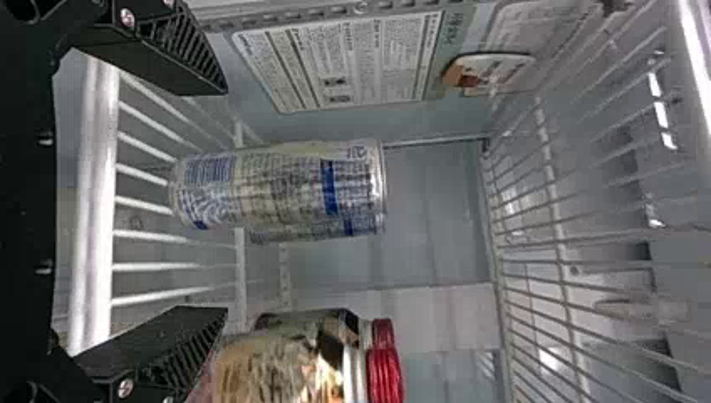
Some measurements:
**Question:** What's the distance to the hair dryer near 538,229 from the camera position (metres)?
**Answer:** No hair dryer visible

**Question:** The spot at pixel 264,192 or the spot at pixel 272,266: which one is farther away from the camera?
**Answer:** The spot at pixel 272,266

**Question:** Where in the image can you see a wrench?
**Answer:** No wrench visible

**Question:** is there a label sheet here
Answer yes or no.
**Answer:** Yes

